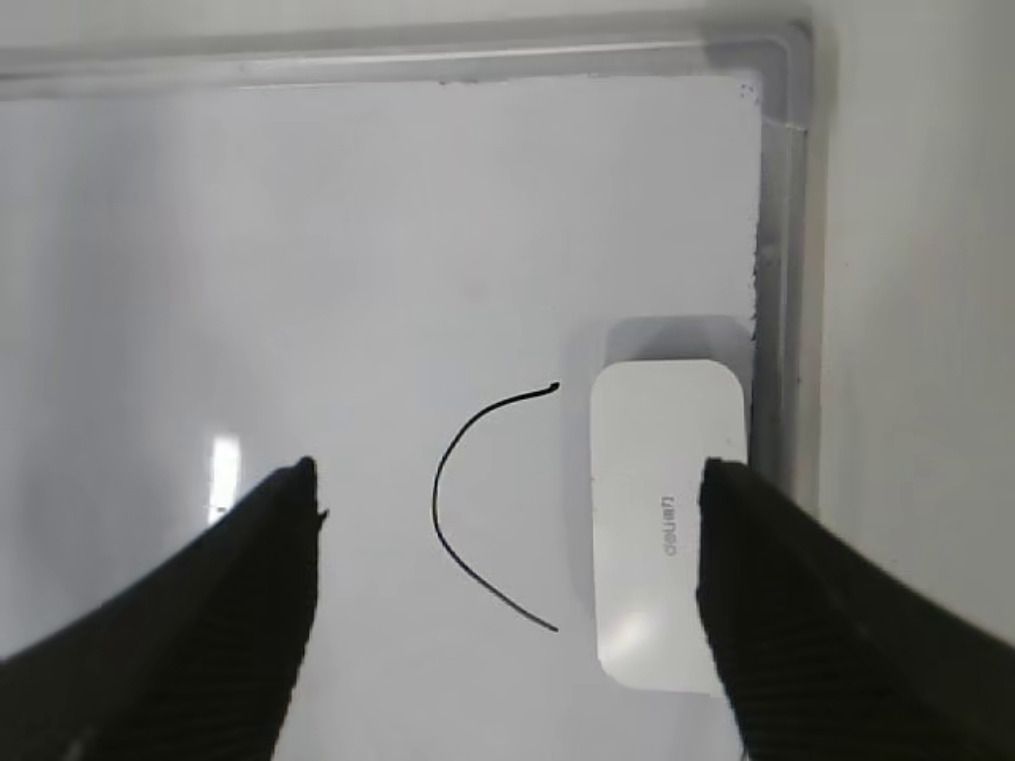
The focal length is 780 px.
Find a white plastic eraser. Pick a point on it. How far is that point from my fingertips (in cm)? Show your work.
Where the fingertips would meet: at (503, 514), depth ~ 12.1 cm
White plastic eraser: at (663, 416), depth ~ 31.5 cm
Forward = object depth - fingertip depth = 31.5 - 12.1 = 19.4 cm
Right of the fingertips ~ 6.3 cm
Down from the fingertips ~ 0.1 cm
Total distance = sqrt(forward**2 + right**2 + down**2) = sqrt(19.4**2 + 6.3**2 + 0.1**2) = 20.4 cm
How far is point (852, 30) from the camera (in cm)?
32.9
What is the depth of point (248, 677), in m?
0.093
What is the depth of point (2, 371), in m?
0.411
